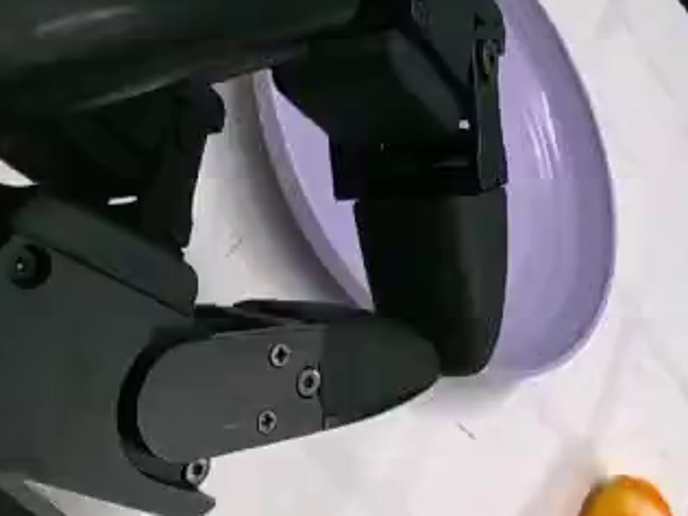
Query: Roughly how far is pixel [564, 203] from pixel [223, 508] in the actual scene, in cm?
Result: approximately 22.1 centimetres
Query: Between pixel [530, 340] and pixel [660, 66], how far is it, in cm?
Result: approximately 27.9 centimetres
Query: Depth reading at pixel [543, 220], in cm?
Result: approximately 38.2 centimetres
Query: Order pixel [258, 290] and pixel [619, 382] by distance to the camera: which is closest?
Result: pixel [258, 290]
